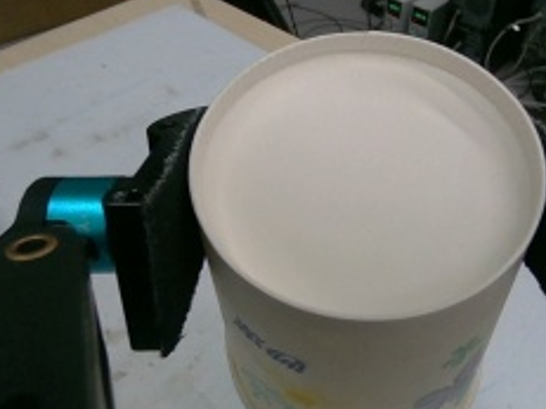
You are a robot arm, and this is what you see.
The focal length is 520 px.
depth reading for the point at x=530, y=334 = 36 centimetres
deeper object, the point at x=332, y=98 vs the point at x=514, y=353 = The point at x=514, y=353
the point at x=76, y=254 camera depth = 7 centimetres
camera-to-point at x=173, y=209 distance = 8 centimetres
